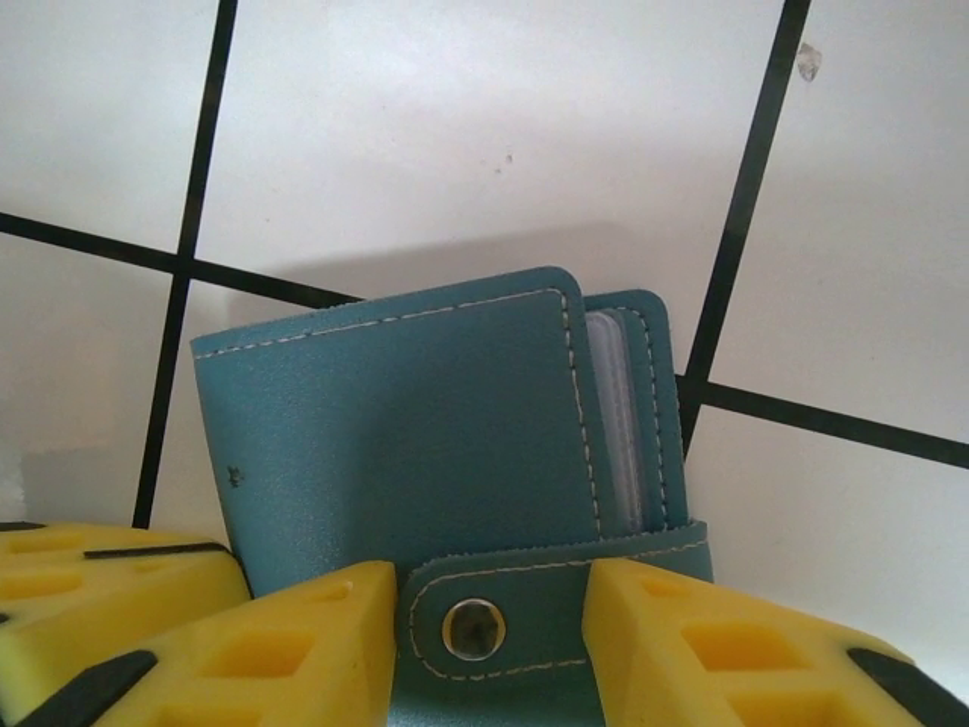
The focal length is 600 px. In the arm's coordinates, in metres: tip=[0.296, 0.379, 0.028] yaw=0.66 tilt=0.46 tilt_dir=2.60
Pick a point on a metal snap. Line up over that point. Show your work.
Metal snap: at (473, 627)
Where the gripper would land: (497, 590)
Gap right in the image: about -0.004 m
Gap up in the image: about -0.005 m
Image right, in the arm's axes = (cos(yaw), sin(yaw)) = (cos(0.66), sin(0.66)) = (0.790, 0.613)
Image up, in the arm's axes = (-sin(yaw), cos(yaw)) = (-0.613, 0.790)
Move = gap right * image right + gap up * image up = -0.004 * (0.790, 0.613) + (-0.005) * (-0.613, 0.790) = (0.000, -0.006) m
Target = tip + move = (0.296, 0.379) + (0.000, -0.006) = (0.296, 0.373) m
Distance to move = sqrt(0.000^2 + (-0.006)^2) = 0.006 m
Lined up already (within 0.02 m)? 0.006 < 0.02, so yes
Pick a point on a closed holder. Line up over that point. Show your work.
Closed holder: at (411, 439)
Where the gripper would land: (497, 590)
Gap right in the image: about -0.013 m
Gap up in the image: about 0.024 m
Image right, in the arm's axes = (cos(yaw), sin(yaw)) = (cos(0.66), sin(0.66)) = (0.790, 0.613)
Image up, in the arm's axes = (-sin(yaw), cos(yaw)) = (-0.613, 0.790)
Move = gap right * image right + gap up * image up = -0.013 * (0.790, 0.613) + 0.024 * (-0.613, 0.790) = (-0.025, 0.011) m
Target = tip + move = (0.296, 0.379) + (-0.025, 0.011) = (0.271, 0.390) m
Distance to move = sqrt((-0.025)^2 + 0.011^2) = 0.027 m
Lined up already (within 0.02 m)? 0.027 >= 0.02, so no
